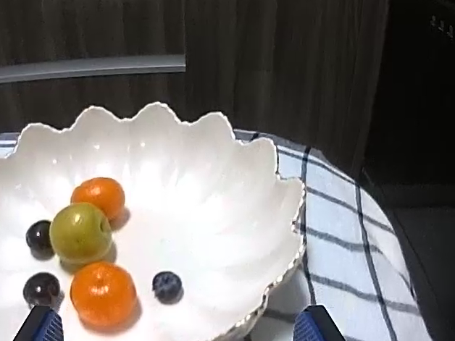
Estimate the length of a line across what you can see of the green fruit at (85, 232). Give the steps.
Actual size ≈ 4.6 cm
Opposite edges: (50, 241), (109, 226)
Size in pixels = √((109 − 50)² + (241 − 226)²) = 61 px
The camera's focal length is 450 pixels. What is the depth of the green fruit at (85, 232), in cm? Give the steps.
Distance = focal length × actual size / size in pixels = 450 × 4.6 / 61 = 33.9 cm
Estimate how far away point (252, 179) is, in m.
0.362
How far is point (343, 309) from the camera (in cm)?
30.1
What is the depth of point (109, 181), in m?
0.371
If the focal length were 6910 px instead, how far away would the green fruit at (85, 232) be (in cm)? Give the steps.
Distance = focal length × actual size / size in pixels = 6910 × 4.6 / 61 = 521.1 cm
